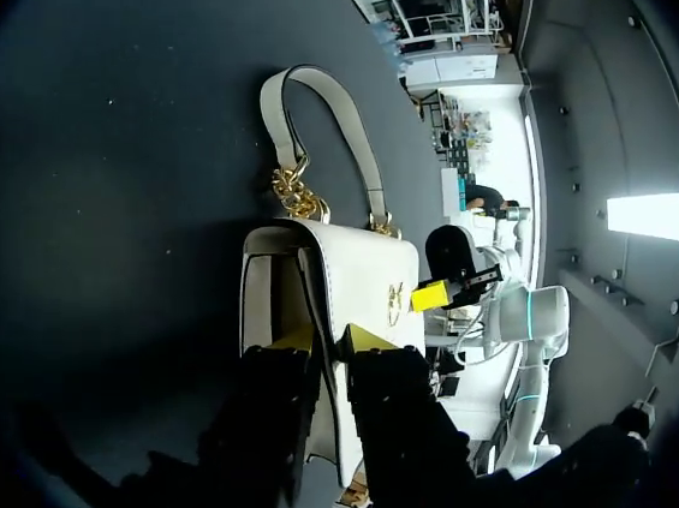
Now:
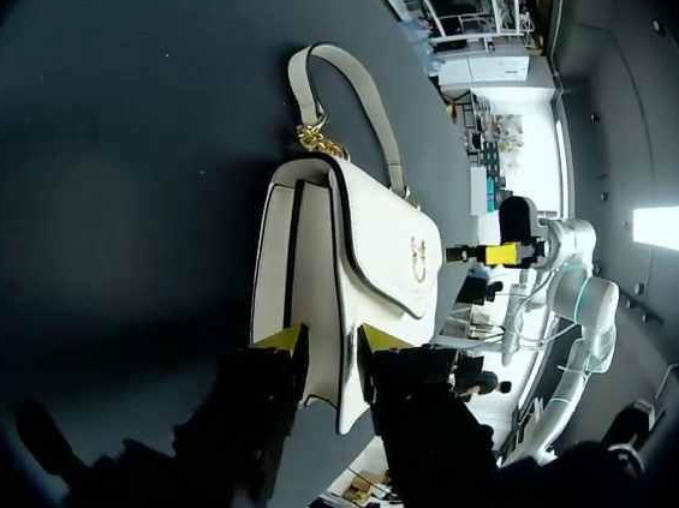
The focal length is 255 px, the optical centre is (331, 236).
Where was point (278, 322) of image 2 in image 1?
hidden
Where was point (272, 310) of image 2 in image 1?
hidden
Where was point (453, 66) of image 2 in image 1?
[420, 67]
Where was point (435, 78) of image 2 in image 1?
[403, 80]
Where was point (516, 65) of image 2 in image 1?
[484, 63]
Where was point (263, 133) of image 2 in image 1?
[236, 185]
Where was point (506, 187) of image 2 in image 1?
[476, 183]
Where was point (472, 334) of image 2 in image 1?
[451, 330]
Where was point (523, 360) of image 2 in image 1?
[505, 351]
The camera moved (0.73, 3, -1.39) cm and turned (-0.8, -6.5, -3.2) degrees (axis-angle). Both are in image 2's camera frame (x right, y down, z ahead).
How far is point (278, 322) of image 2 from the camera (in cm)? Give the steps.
Match in image 1: hidden, so can't triangulate
Depth by eye ≈ 12.3 cm
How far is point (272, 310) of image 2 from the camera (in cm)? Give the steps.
Match in image 1: hidden, so can't triangulate
Depth by eye ≈ 12.5 cm
